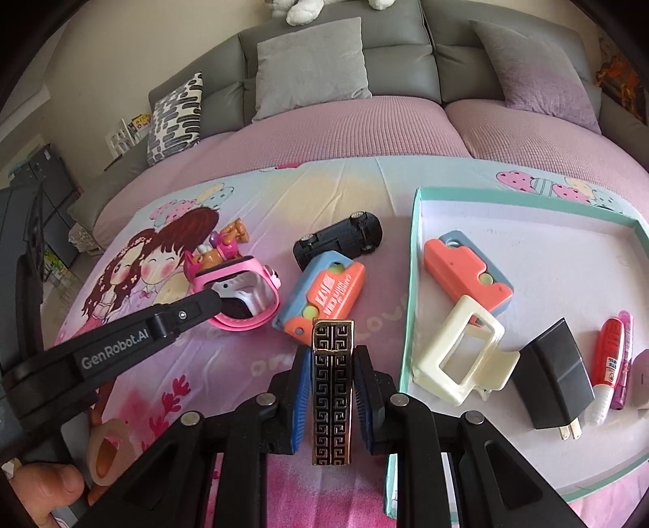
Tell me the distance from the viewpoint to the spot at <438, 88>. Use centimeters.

59.2cm.

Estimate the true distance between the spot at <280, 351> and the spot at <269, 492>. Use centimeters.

10.1cm.

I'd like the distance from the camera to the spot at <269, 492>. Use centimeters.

11.1cm.

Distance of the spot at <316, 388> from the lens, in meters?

0.109m.

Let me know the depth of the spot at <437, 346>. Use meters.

0.113m.

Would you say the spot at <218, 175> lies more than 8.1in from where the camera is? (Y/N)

Y.

